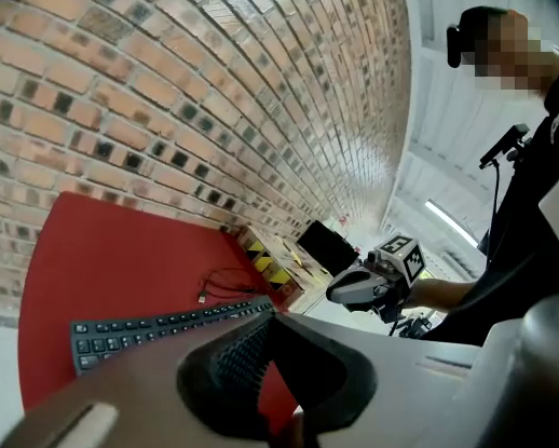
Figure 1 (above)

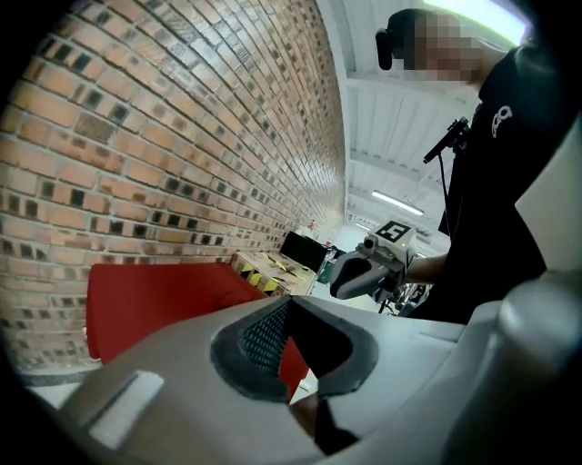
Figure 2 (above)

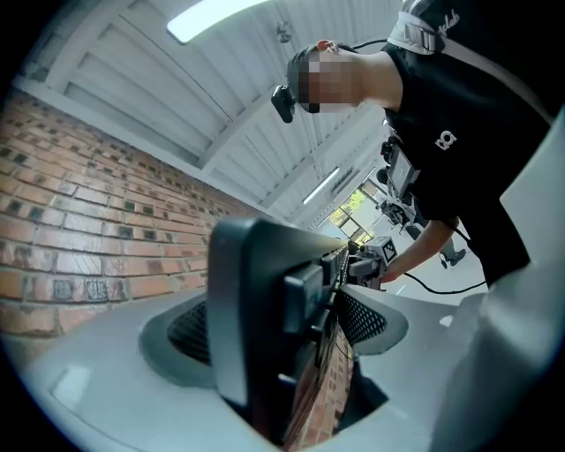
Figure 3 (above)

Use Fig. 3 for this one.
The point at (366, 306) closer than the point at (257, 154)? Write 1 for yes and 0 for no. 1
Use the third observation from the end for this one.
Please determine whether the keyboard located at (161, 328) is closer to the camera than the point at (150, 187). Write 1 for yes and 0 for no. 1
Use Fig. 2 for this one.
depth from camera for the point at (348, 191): ~411.6 centimeters.
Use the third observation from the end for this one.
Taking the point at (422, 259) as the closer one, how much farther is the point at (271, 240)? ~59.0 centimeters.
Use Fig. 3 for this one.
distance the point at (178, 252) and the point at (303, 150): ~258.3 centimeters.
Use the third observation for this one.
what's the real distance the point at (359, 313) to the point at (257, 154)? ~206.1 centimeters.
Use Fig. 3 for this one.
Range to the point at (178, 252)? ~39.1 centimeters.
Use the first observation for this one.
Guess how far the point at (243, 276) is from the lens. ~50.3 centimeters.
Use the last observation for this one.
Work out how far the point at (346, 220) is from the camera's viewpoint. ~582.8 centimeters.
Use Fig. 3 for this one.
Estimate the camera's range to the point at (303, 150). ~235.3 centimeters.
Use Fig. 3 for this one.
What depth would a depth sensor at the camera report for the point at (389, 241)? ~31.4 centimeters.
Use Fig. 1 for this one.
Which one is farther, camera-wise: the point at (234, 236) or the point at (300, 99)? The point at (234, 236).
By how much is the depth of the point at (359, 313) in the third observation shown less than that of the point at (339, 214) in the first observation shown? 148.1 centimeters.
